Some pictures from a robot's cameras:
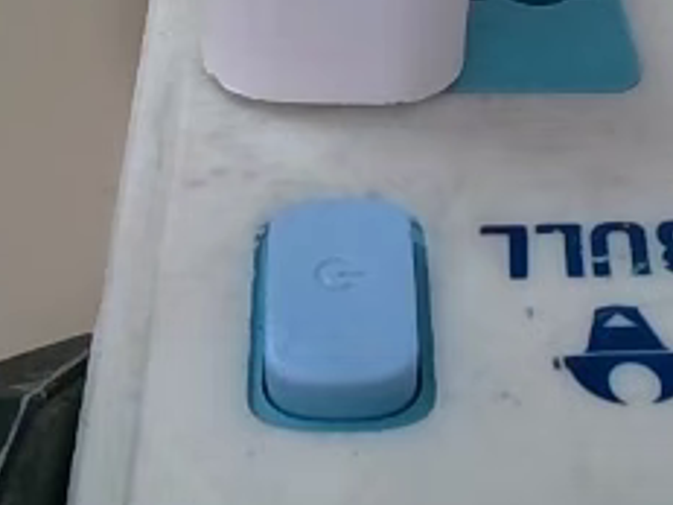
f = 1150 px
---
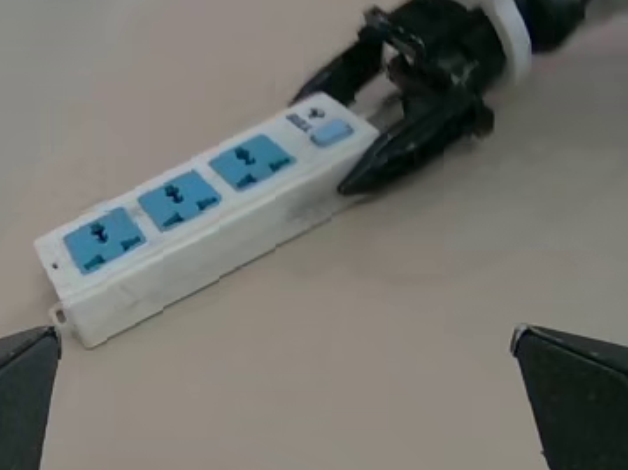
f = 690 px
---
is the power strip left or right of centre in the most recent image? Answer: Left.
